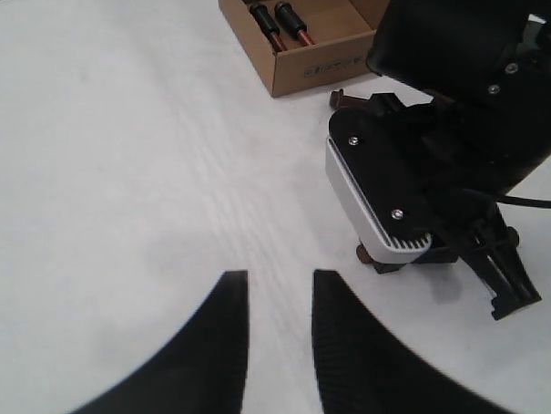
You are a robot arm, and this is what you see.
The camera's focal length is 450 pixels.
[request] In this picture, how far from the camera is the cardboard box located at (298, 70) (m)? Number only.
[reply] 0.401
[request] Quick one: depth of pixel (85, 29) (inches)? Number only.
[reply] 17.7
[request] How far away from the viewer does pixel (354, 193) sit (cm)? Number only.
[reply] 24.1
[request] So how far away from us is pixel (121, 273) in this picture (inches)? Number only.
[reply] 12.7
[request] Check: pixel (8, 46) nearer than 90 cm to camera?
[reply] yes
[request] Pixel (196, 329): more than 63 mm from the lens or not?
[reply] yes
